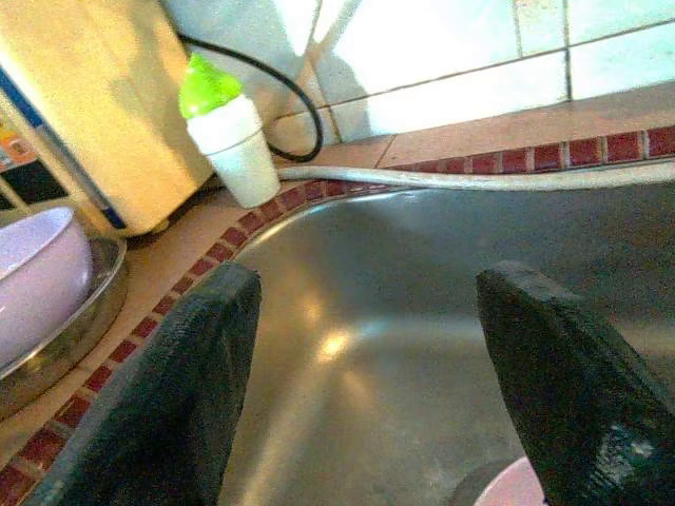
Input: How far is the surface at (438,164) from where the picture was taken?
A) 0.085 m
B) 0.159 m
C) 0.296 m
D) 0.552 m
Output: C) 0.296 m
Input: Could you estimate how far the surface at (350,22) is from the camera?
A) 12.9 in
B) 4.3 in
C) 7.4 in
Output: A) 12.9 in
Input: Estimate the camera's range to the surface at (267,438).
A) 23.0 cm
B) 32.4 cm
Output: B) 32.4 cm
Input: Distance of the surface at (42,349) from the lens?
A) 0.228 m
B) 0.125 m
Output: A) 0.228 m
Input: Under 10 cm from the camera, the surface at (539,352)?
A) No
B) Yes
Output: B) Yes
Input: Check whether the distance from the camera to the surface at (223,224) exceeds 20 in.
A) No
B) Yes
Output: A) No
